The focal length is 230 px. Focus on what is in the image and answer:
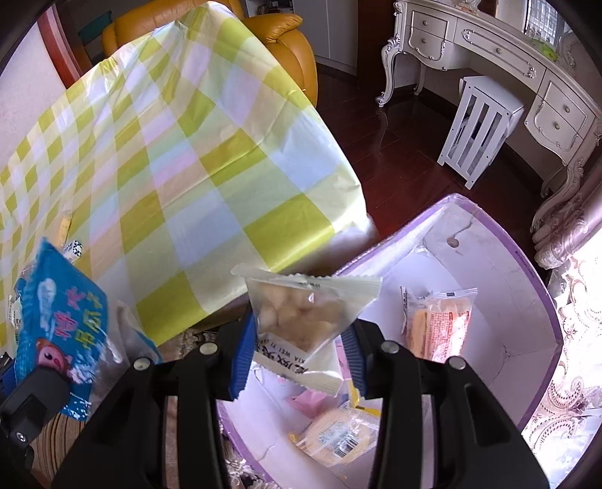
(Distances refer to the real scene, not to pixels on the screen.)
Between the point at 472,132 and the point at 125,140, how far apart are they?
3.729 feet

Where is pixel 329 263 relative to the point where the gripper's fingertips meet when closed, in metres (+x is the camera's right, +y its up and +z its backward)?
(0.026, 0.022, -0.086)

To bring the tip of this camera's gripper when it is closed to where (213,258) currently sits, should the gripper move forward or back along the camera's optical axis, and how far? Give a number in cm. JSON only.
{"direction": "forward", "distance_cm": 3.7}

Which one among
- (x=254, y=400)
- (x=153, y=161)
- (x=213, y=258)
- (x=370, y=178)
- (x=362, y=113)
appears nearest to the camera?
(x=213, y=258)

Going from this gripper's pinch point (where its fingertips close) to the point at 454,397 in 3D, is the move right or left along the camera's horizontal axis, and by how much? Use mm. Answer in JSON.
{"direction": "right", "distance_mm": 46}

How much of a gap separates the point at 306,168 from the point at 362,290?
0.13m

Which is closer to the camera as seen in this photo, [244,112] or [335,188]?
[335,188]

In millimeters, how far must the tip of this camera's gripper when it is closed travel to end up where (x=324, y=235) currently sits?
65

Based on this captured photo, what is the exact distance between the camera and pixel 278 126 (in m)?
0.20

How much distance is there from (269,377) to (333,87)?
175.2cm

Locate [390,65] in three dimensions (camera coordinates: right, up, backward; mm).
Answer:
(510, 1029, -934)

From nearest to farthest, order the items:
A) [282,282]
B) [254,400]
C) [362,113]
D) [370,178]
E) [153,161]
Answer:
[282,282]
[254,400]
[153,161]
[370,178]
[362,113]

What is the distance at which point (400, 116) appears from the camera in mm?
1170

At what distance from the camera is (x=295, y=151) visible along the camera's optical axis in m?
0.20

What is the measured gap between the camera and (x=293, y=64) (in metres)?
0.74

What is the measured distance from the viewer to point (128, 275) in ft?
0.55

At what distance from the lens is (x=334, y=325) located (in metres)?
0.10

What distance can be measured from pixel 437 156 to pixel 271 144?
115.3 centimetres

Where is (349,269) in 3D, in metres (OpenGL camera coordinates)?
(0.039, -0.017, -0.180)

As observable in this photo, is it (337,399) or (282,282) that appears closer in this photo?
(282,282)

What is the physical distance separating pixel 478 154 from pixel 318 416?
3.697 ft

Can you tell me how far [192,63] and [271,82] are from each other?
16.4cm

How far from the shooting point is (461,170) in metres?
0.86

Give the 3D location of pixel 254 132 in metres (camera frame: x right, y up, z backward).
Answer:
(-0.047, 0.117, -0.212)

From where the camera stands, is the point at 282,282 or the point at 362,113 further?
the point at 362,113

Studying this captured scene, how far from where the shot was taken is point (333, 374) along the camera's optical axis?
3.98 inches

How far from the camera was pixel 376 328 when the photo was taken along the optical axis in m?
0.09
